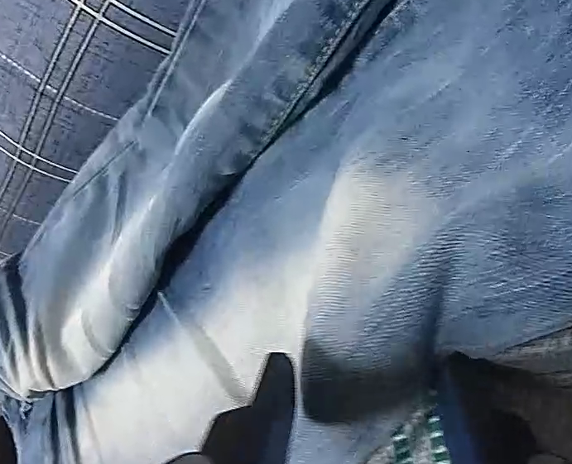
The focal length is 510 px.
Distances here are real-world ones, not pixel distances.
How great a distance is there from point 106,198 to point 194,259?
12.0 centimetres

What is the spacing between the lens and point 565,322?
0.321 feet

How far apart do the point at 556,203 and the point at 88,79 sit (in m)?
0.315

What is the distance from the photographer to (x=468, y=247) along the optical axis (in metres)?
0.124

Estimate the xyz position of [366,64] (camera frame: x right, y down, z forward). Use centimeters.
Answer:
(2.8, -6.1, 17.7)

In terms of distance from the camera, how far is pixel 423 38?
160mm

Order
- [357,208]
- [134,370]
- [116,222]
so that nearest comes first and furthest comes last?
[357,208] → [134,370] → [116,222]

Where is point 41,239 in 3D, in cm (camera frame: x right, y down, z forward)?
(-17.0, 0.5, 32.7)

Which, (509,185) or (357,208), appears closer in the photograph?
(509,185)

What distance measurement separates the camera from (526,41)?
5.03 inches

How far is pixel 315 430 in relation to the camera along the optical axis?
143mm

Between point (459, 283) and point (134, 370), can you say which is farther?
point (134, 370)

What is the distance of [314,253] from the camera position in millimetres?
166

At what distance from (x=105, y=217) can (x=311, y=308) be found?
0.204 meters

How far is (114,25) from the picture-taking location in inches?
11.71

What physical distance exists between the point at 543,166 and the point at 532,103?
2.0 centimetres

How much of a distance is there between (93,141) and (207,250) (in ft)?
0.675

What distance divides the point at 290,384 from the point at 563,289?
0.221ft

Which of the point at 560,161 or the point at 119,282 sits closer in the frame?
the point at 560,161

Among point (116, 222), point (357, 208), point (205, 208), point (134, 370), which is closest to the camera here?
point (357, 208)

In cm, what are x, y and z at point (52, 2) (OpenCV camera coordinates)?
(-15.7, -14.8, 28.7)

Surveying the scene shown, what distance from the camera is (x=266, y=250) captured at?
0.615ft

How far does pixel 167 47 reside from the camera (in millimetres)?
315
